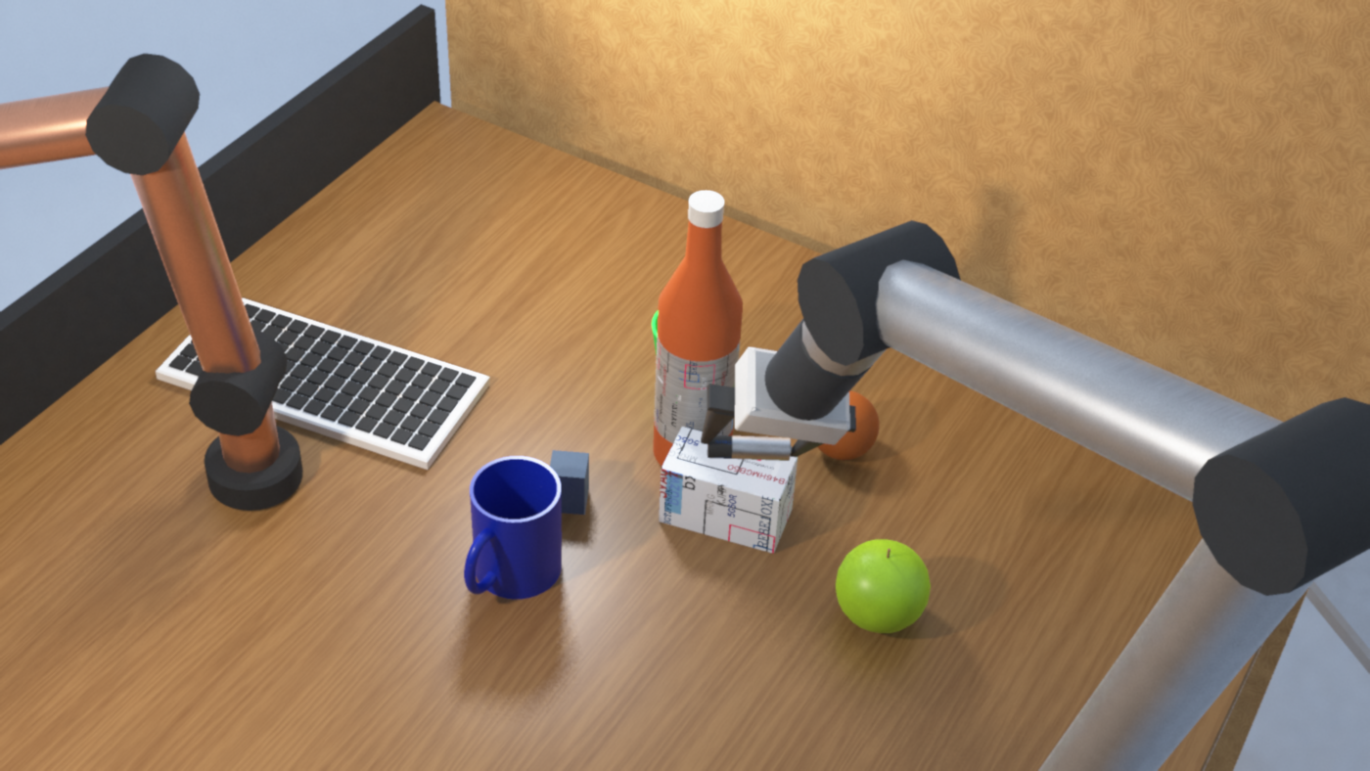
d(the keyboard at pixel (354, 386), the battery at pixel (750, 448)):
1.7 feet
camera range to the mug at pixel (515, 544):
5.2 feet
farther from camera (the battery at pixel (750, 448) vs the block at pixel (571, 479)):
the block
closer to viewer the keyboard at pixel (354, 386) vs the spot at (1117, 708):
the spot at (1117, 708)
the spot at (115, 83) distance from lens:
4.7 feet
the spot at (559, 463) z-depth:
5.5 feet
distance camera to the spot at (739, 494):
5.4 feet
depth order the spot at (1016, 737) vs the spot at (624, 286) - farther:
the spot at (624, 286)
